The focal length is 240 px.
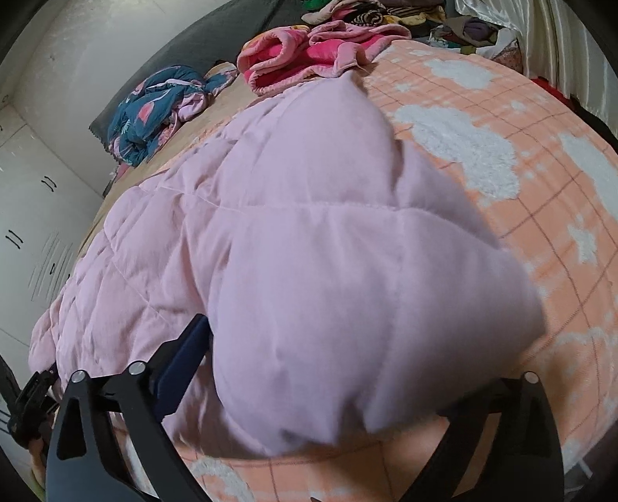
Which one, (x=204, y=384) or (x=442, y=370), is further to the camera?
(x=204, y=384)

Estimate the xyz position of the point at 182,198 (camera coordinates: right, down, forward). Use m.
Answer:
(-0.084, -0.035, 0.143)

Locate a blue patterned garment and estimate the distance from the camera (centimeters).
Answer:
(150,109), 85.5 centimeters

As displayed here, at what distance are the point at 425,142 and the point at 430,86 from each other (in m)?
0.157

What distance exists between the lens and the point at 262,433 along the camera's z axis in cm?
6.1

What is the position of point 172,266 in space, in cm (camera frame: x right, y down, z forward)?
(-7.5, 0.9, 11.8)

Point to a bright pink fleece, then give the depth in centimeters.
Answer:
[307,58], 48.5 centimeters

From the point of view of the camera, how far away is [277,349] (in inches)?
2.33

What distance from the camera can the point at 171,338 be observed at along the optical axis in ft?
0.333

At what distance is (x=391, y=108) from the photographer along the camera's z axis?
0.835ft

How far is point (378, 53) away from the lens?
0.411 meters

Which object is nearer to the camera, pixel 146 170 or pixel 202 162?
pixel 202 162

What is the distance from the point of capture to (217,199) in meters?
0.127

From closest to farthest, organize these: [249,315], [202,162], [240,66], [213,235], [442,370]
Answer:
[442,370], [249,315], [213,235], [202,162], [240,66]

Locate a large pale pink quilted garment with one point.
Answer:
[268,238]

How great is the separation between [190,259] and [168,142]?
1.079 metres

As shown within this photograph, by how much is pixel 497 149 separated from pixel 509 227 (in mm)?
87

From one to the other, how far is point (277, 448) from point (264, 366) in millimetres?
35

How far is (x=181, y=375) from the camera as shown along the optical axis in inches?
2.93

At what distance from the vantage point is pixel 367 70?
36.5cm
